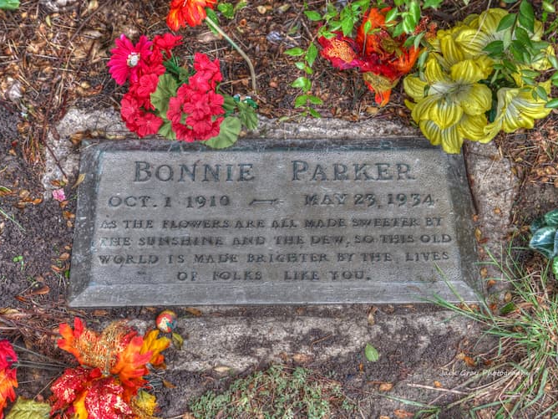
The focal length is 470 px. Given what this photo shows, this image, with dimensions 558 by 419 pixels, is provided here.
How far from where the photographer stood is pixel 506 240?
2264 millimetres

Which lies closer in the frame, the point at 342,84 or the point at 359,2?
the point at 359,2

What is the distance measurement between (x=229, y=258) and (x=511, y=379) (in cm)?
139

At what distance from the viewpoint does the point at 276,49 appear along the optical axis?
243cm

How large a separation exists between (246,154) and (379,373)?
1192 mm

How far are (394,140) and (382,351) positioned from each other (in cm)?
100

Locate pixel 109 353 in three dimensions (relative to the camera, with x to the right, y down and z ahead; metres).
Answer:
(-0.71, 0.60, 1.98)

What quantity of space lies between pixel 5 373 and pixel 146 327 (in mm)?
581

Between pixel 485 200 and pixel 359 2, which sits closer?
pixel 359 2

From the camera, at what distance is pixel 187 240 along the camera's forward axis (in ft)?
7.21

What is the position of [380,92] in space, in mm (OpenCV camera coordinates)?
(481, -555, 2242)

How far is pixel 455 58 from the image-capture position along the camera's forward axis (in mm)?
2084

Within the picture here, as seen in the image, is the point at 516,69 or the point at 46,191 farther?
the point at 46,191

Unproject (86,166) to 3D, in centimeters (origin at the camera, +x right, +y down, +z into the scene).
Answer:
(-93, -21, 229)

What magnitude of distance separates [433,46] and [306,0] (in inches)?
28.4

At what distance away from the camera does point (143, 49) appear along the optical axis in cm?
215

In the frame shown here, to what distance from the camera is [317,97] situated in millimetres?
2311

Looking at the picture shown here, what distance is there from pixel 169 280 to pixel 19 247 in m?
0.77

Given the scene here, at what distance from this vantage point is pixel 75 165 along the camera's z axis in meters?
2.33

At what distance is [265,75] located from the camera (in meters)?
2.41

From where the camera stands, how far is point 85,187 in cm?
226
